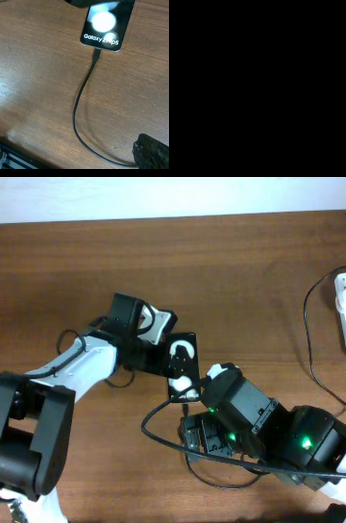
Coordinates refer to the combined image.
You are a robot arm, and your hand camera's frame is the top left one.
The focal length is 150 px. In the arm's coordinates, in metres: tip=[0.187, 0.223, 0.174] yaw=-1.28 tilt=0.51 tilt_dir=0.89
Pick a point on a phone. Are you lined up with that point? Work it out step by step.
Phone: at (104, 25)
Where the gripper would land: (96, 102)
Gap right in the image ≈ 0.012 m
Gap up in the image ≈ 0.132 m
Image right, in the arm's axes = (cos(yaw), sin(yaw)) = (cos(-1.28), sin(-1.28)) = (0.287, -0.958)
Image up, in the arm's axes = (-sin(yaw), cos(yaw)) = (0.958, 0.287)
Move = gap right × image right + gap up × image up = 0.012 × (0.287, -0.958) + 0.132 × (0.958, 0.287) = (0.130, 0.026) m
New position = tip + move = (0.187, 0.223) + (0.130, 0.026) = (0.317, 0.249) m
Distance to move = √(0.130² + 0.026²) = 0.133 m
Lined up (within 0.02 m)? 0.133 ≥ 0.02, so no
